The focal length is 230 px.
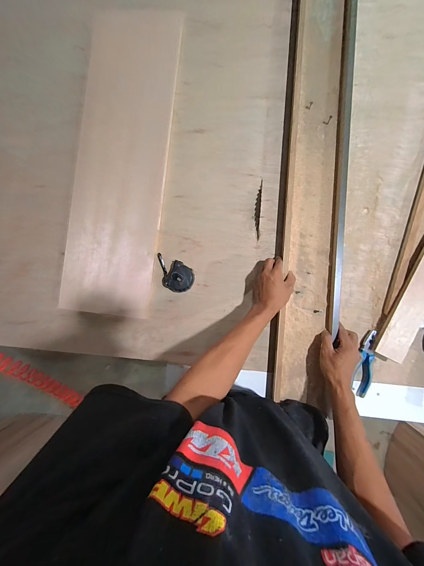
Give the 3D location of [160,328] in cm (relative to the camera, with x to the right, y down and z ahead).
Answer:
(-14.1, 12.3, 62.7)

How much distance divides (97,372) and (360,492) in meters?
1.654

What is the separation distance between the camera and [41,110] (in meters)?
0.653

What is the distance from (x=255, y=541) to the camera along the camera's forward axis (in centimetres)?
18.8

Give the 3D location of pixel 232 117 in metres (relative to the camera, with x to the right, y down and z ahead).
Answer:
(0.056, -0.447, 0.621)

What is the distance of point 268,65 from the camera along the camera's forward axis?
0.616 metres

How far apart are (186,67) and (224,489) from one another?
88.7cm

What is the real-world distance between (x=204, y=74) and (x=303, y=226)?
502mm

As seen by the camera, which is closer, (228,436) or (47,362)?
(228,436)

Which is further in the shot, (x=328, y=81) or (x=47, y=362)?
(x=47, y=362)

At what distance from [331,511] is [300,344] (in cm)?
36.5

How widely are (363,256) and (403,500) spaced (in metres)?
1.375

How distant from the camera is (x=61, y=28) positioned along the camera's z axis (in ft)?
2.355

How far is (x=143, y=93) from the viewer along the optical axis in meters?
0.609

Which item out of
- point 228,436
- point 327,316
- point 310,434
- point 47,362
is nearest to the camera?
point 228,436

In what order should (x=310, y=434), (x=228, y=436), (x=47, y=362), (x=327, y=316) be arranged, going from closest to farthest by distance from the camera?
(x=228, y=436) → (x=310, y=434) → (x=327, y=316) → (x=47, y=362)

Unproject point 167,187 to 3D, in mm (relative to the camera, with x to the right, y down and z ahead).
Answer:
(-121, -257, 620)

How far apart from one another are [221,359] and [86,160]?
61.9cm

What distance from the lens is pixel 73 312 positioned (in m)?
0.628

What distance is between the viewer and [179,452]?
22.7 cm

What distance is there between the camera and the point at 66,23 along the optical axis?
70.4cm

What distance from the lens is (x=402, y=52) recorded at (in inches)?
22.89
